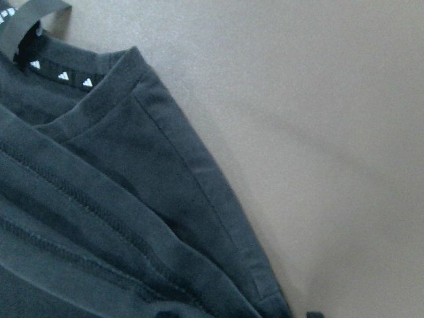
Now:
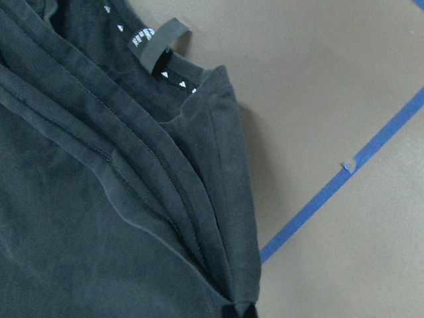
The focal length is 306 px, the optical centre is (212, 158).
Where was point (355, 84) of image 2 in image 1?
out of view
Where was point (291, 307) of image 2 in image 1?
out of view
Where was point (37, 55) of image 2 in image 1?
out of view
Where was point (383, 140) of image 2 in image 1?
out of view
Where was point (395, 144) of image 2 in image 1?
out of view
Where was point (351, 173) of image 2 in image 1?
out of view
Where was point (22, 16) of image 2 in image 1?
out of view
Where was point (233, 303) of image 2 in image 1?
out of view
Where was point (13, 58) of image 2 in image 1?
out of view
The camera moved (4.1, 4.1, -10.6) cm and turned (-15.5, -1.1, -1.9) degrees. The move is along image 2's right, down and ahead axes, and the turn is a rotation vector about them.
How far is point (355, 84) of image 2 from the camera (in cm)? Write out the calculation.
Same point in image 1: out of view, so can't triangulate
Estimated depth ≈ 24.5 cm
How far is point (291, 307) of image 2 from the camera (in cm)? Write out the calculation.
Same point in image 1: out of view, so can't triangulate
Estimated depth ≈ 27.8 cm
